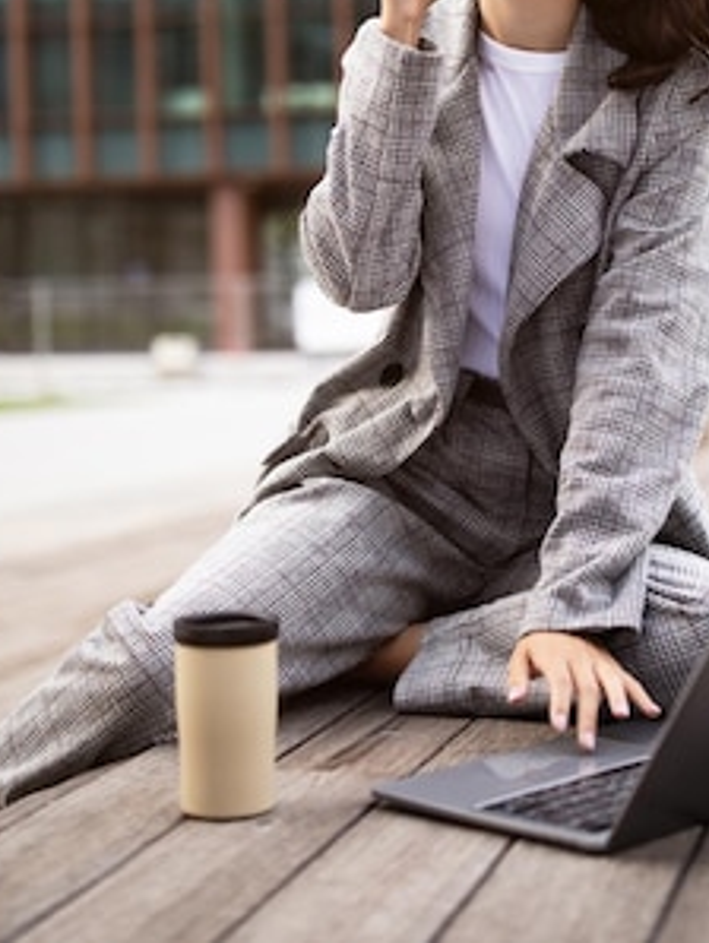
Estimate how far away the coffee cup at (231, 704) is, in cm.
212.3
